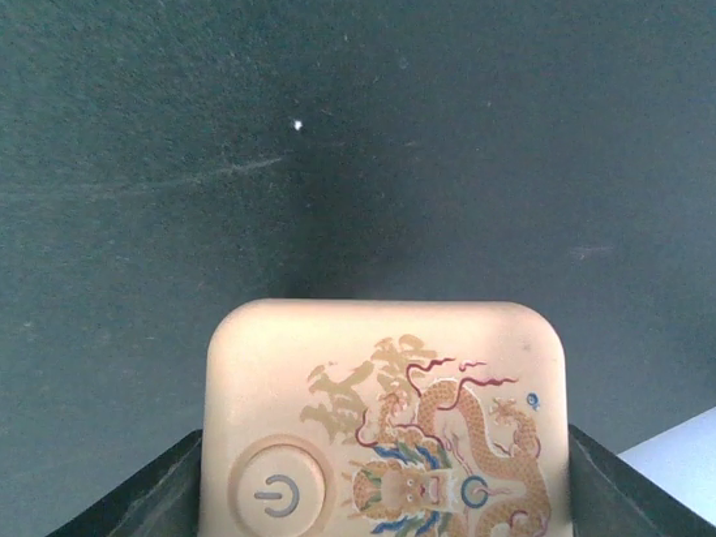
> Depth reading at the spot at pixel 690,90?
Approximately 13.1 centimetres
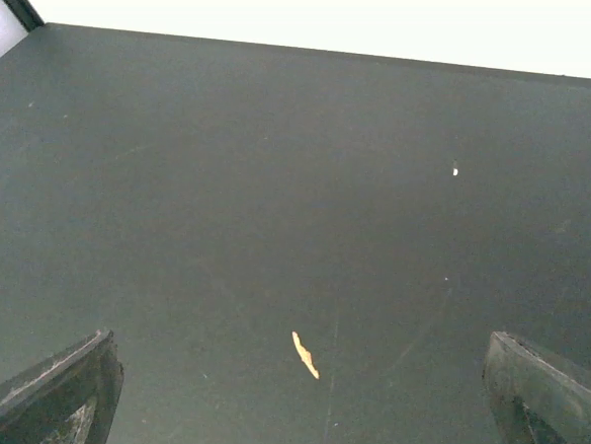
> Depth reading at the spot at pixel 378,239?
Approximately 35.0 centimetres
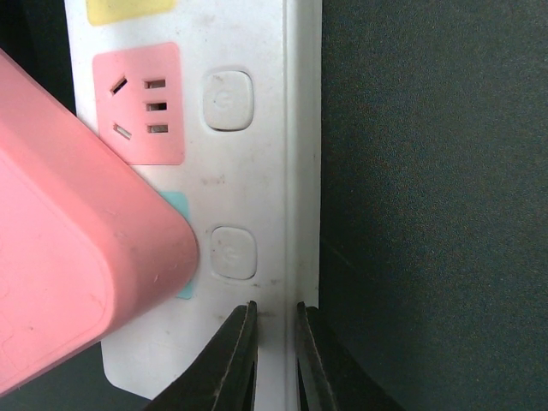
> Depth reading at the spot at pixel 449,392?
Approximately 10.6 centimetres
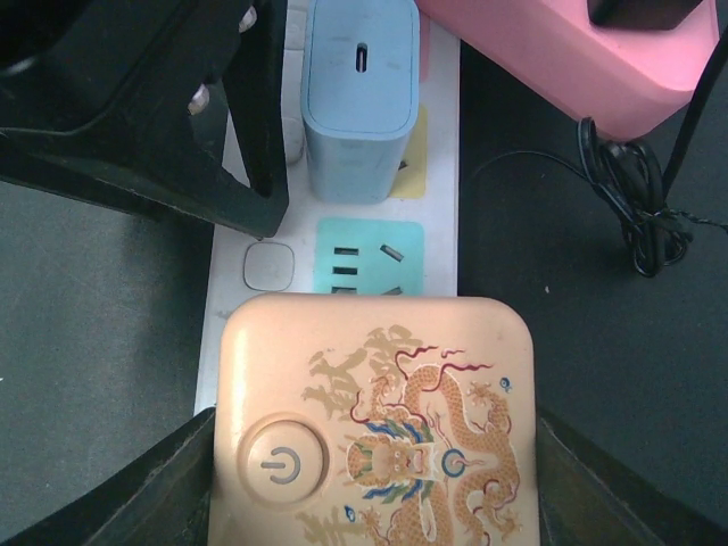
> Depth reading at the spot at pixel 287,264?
Approximately 13.8 centimetres
